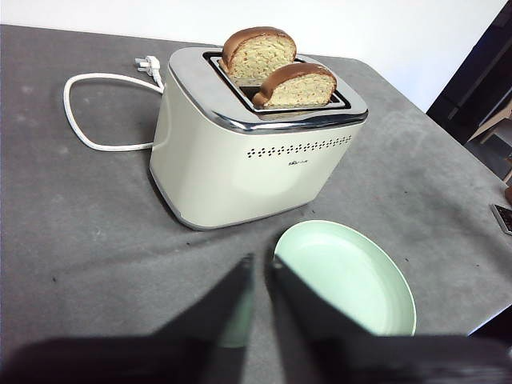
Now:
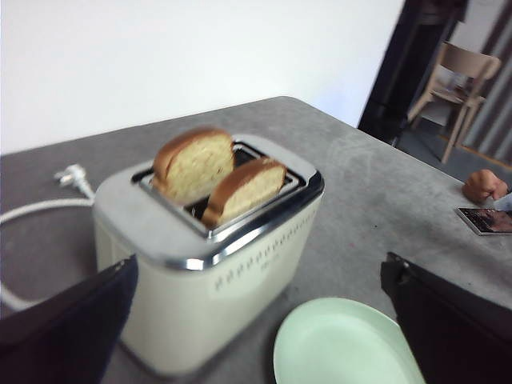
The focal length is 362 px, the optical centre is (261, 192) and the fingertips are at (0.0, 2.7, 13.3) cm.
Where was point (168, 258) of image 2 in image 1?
[217, 112]
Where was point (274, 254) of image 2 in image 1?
[303, 156]
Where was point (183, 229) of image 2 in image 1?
[234, 98]
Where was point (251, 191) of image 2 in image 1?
[299, 89]
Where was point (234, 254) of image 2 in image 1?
[270, 131]
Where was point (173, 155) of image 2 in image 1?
[242, 41]
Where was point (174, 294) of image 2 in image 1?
[214, 140]
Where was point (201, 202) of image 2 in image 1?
[254, 88]
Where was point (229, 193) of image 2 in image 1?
[280, 81]
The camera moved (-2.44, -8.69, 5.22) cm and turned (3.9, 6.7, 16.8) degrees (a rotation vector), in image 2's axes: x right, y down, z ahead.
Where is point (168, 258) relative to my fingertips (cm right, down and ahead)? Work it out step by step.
In image 1: (217, 112)
Lens distortion: small
With the camera's turn undone = (217, 112) rotated by (-3.9, -6.7, -16.8) degrees = (156, 158)
Parallax in y = 158 - 258 = -100 px
Pixels from centre = 158 - 192 = -34 px
Depth = (focal length * move down - pixels from centre * move ahead) / parallax = (362 * (-8.69) - (-34) * 5.22) / (-100) = (-3145.78 - (-177.48)) / (-100) = -2968.3 / (-100) = 29.7 cm
Right of the camera = (x - centre x) * depth / focal length = (168 - 261) * 29.7 / 362 = -7.6 cm
Down from the camera = (y - centre y) * depth / focal length = (258 - 192) * 29.7 / 362 = 5.4 cm
From the fingertips = (right, down, depth) - fingertips = (-7.6, 5.4, 29.7) - (0.0, 2.7, 13.3) = (-7.6, 2.7, 16.4) cm
Between the fingers? no
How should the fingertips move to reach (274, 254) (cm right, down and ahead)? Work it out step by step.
In image 1: (303, 156)
Lens distortion: small
With the camera's turn undone = (303, 156) rotated by (-3.9, -6.7, -16.8) degrees = (252, 176)
Parallax in y = 176 - 254 = -78 px
Pixels from centre = 176 - 192 = -16 px
Depth = (focal length * move down - pixels from centre * move ahead) / parallax = (362 * (-8.69) - (-16) * 5.22) / (-78) = (-3145.78 - (-83.52)) / (-78) = -3062.26 / (-78) = 39.3 cm
Right of the camera = (x - centre x) * depth / focal length = (274 - 261) * 39.3 / 362 = 1.4 cm
Down from the camera = (y - centre y) * depth / focal length = (254 - 192) * 39.3 / 362 = 6.7 cm
From the fingertips = (right, down, depth) - fingertips = (1.4, 6.7, 39.3) - (0.0, 2.7, 13.3) = (1.4, 4.0, 26.0) cm
Between the fingers? no
